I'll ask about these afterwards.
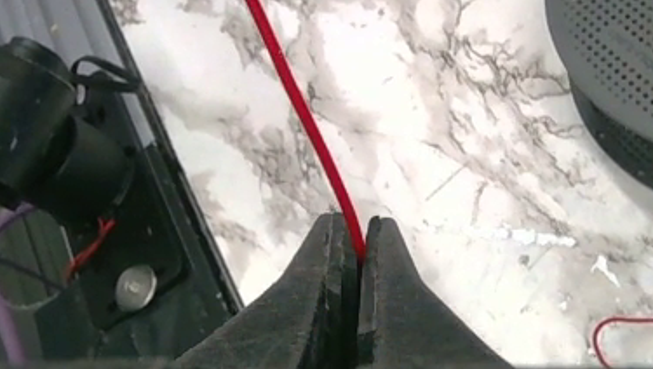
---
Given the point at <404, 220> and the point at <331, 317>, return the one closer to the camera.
point at <331, 317>

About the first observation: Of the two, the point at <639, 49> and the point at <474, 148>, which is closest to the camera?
point at <639, 49>

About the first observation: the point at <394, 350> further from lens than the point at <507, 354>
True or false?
False.

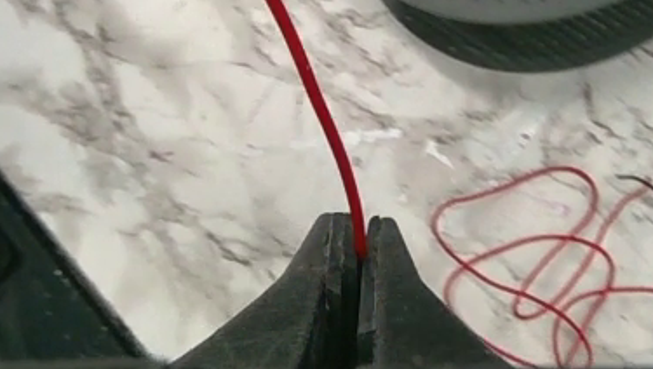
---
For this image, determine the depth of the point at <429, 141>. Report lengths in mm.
366

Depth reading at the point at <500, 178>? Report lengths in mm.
350

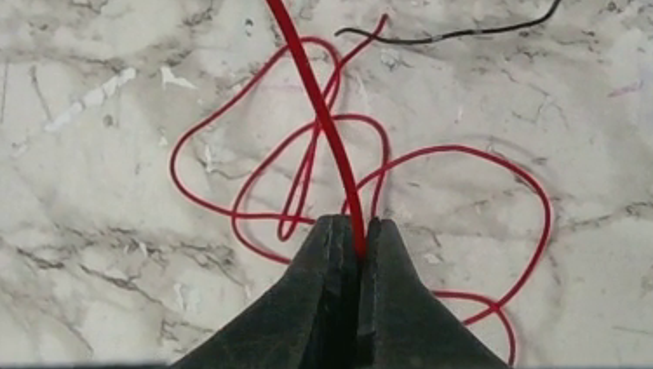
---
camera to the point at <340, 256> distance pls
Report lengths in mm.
118

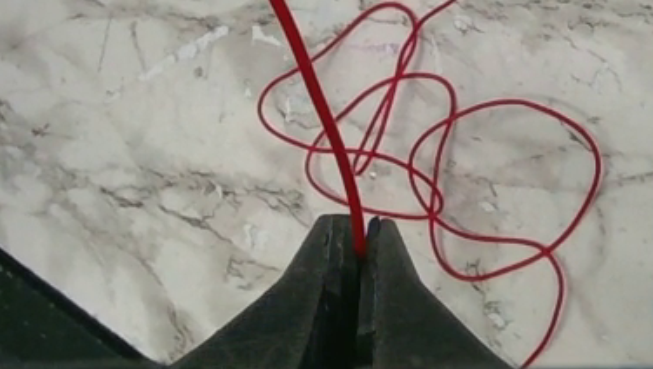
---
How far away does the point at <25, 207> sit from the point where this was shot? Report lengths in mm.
440

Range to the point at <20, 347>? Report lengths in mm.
450

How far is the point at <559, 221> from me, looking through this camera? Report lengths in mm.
285

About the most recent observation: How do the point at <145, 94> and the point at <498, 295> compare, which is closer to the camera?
point at <498, 295>

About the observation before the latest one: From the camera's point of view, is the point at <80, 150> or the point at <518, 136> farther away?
point at <80, 150>

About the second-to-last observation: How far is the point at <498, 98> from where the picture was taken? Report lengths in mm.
254

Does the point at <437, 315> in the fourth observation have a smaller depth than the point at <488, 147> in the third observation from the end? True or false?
True.

